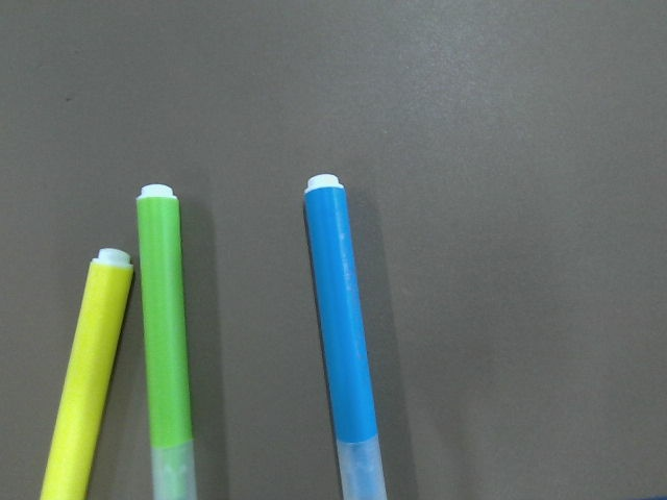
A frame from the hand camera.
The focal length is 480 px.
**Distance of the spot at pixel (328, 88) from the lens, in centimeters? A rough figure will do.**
about 20 centimeters

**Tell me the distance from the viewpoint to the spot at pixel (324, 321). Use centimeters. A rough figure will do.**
about 18 centimeters

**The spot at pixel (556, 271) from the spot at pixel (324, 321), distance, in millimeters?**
about 90 millimeters

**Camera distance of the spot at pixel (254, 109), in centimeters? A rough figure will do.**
about 20 centimeters

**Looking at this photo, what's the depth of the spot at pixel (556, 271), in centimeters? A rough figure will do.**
about 18 centimeters

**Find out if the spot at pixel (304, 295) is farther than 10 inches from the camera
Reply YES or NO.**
NO

